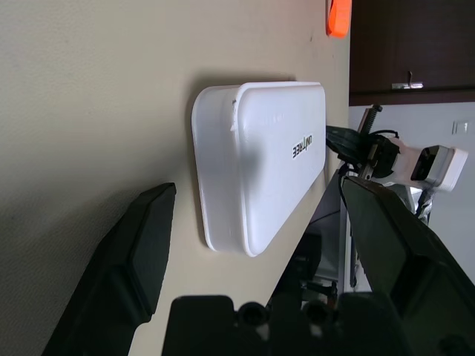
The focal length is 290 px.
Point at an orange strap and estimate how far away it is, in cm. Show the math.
Position in the image: (340, 11)
Edges: (328, 16), (350, 19)
Size in the image = sqrt((350 - 328)^2 + (19 - 16)^2) = 22 px
Physical size ≈ 3.3 cm
Distance = focal length * physical size / size in the image = 290 * 3.3 / 22 = 43.5 cm
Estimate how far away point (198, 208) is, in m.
0.151
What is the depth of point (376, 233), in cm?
9.3
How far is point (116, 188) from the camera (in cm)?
10.4
